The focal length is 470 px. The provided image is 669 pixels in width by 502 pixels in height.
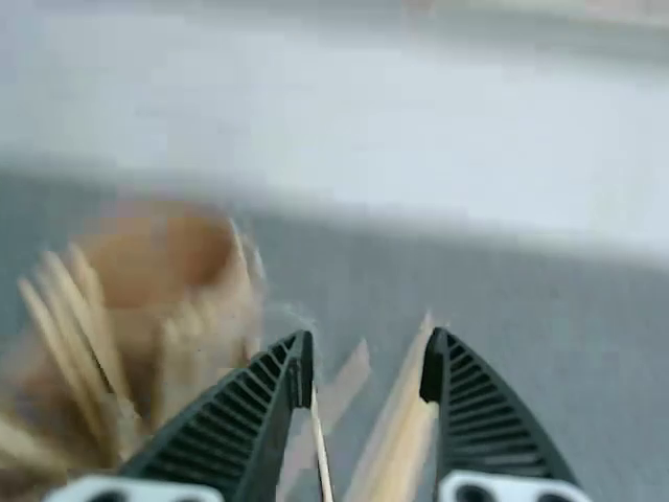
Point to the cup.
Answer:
(168, 256)

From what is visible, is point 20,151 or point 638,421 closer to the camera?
point 638,421

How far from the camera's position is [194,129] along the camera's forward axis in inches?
19.49

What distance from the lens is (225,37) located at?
421 millimetres

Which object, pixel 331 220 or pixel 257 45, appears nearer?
pixel 257 45

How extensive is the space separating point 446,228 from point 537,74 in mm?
175

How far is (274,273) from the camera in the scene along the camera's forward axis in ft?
1.495

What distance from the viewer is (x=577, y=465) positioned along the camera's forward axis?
1.088ft

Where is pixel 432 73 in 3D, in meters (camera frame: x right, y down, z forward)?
(0.076, -0.155, 0.413)

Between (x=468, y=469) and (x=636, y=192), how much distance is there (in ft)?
1.544

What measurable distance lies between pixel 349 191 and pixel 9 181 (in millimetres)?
387

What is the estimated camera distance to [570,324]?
42.5 cm

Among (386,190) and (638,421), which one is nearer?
(638,421)

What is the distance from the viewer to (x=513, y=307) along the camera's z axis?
436 millimetres

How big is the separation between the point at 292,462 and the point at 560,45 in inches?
14.75

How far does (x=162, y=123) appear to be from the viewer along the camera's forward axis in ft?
1.625

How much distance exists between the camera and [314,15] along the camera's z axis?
39.5 centimetres

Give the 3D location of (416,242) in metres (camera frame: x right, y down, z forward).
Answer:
(0.074, -0.010, 0.492)
